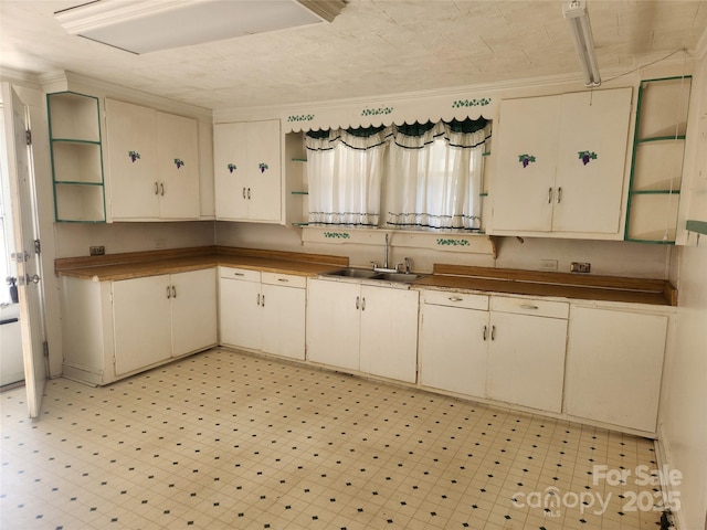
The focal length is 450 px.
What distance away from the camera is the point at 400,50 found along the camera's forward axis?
2773 millimetres

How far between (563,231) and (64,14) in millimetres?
3353

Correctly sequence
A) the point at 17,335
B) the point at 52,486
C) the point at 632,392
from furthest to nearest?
1. the point at 17,335
2. the point at 632,392
3. the point at 52,486

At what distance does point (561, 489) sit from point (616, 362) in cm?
100

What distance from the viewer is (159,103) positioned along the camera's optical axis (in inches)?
167

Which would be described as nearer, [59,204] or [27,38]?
[27,38]

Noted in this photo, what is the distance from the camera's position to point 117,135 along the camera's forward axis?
388 centimetres

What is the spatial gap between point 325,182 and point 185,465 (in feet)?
9.21

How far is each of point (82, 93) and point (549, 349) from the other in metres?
4.09

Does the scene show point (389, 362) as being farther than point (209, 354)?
No

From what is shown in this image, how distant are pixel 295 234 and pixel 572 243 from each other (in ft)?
8.83

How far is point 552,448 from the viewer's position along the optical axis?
9.34ft

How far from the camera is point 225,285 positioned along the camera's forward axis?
4590 mm

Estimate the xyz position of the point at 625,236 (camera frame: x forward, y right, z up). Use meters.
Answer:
(3.09, 1.87, 0.19)

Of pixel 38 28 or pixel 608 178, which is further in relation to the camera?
pixel 608 178

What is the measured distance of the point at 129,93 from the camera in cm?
396

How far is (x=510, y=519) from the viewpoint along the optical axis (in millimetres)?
2199

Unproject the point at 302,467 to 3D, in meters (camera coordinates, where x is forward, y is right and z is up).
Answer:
(2.61, -0.30, -1.18)

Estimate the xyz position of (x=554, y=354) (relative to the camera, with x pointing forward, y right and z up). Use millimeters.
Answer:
(3150, 1405, -631)

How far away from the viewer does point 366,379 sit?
396 cm

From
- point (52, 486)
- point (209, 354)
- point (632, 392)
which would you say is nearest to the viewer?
point (52, 486)

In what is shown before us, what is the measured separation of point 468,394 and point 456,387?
0.11 metres

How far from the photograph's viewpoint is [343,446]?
9.34 ft
